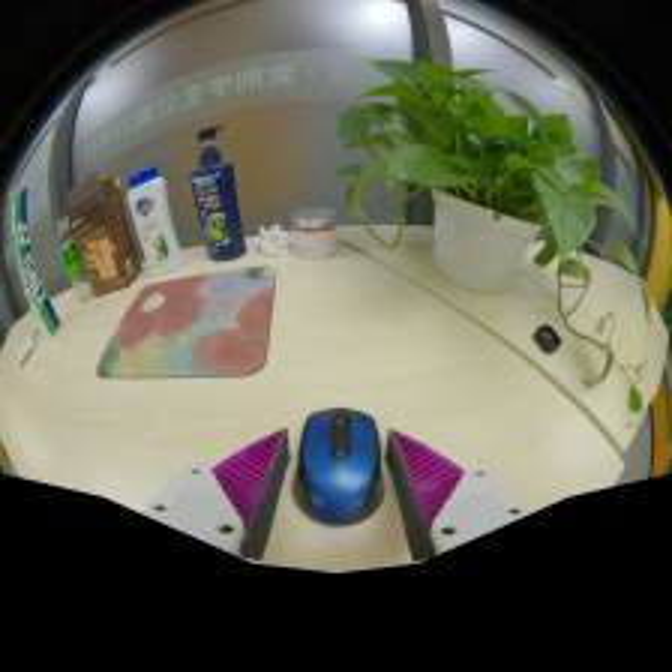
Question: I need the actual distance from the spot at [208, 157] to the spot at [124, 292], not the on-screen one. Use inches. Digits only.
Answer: 11.5

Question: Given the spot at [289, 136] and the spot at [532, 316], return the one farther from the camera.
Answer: spot at [289, 136]

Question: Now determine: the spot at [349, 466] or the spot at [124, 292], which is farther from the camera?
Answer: spot at [124, 292]

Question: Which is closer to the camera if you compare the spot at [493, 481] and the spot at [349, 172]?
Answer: spot at [493, 481]

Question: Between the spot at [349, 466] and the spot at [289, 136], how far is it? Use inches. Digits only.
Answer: 22.8

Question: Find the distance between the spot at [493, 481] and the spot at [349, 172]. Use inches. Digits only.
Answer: 14.1

